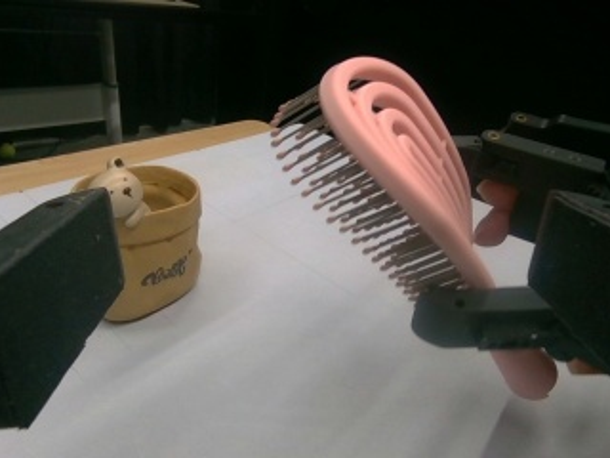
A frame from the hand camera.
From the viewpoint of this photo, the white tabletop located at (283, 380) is 25.0 cm away.
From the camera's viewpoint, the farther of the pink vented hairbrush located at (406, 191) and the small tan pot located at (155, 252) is the small tan pot.
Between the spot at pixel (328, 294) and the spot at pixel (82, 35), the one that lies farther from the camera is the spot at pixel (82, 35).
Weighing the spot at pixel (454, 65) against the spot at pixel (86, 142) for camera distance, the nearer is the spot at pixel (454, 65).
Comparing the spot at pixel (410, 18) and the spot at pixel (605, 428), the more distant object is the spot at pixel (410, 18).
